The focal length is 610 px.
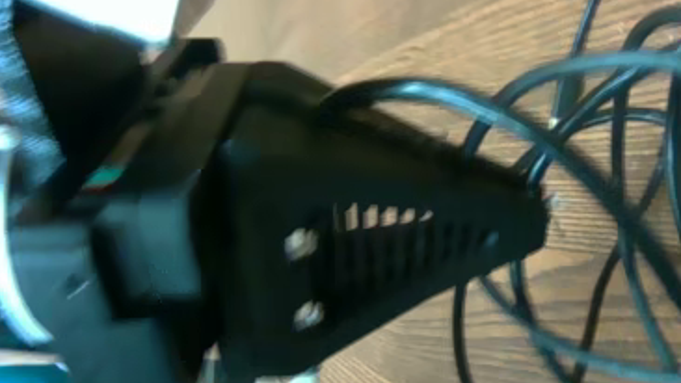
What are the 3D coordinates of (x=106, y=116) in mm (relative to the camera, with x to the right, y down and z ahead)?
(-46, -15, 131)

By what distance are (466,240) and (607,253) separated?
16.0cm

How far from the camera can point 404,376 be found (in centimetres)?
46.6

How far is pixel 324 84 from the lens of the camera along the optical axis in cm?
15.0

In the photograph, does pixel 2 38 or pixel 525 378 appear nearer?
pixel 2 38

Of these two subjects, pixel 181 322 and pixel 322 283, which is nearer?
pixel 181 322

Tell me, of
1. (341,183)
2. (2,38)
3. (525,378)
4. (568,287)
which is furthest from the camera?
(525,378)

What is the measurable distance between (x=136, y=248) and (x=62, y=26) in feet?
0.132

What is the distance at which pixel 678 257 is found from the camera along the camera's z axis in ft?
0.770

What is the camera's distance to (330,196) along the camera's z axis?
0.129 m

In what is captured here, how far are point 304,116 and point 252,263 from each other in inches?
1.33

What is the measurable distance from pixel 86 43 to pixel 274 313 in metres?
0.066

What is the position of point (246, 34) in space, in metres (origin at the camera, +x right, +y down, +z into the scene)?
(-0.139, -0.241, 0.982)

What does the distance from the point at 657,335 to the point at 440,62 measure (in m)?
0.274

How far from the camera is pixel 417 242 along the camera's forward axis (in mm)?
148

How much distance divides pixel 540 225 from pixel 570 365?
7.07 inches

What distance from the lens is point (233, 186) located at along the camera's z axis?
0.123m

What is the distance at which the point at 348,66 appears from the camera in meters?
0.637

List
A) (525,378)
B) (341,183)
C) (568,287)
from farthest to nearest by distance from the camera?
(525,378) → (568,287) → (341,183)

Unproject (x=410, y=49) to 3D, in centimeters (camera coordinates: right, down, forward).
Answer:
(5.8, -11.6, 49.9)

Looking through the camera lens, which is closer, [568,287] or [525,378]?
[568,287]

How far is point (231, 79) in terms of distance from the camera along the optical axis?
146 mm

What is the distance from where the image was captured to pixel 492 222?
143 mm
